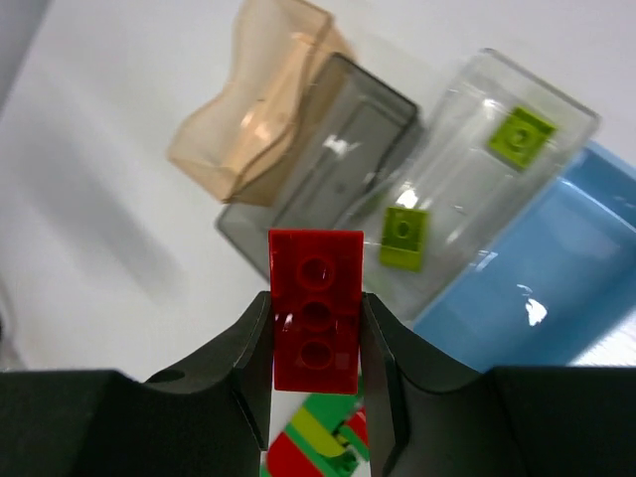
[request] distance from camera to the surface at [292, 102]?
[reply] 359 millimetres
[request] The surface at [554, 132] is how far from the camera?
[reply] 264 millimetres
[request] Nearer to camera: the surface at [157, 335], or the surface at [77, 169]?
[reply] The surface at [157, 335]
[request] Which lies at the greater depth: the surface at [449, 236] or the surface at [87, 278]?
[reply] The surface at [87, 278]
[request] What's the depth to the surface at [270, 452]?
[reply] 321 millimetres
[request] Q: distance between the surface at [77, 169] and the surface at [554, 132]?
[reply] 513 millimetres
